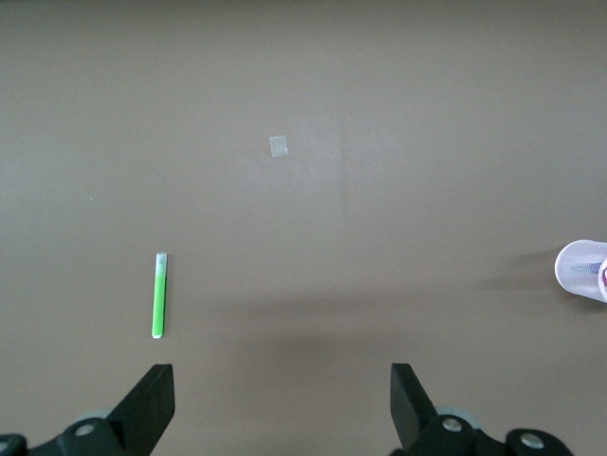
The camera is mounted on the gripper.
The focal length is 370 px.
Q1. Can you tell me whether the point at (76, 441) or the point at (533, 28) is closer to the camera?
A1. point at (76, 441)

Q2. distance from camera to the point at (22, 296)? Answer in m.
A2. 0.575

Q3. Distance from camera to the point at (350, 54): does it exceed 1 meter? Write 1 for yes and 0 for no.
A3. 0

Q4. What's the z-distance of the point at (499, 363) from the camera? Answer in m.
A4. 0.551

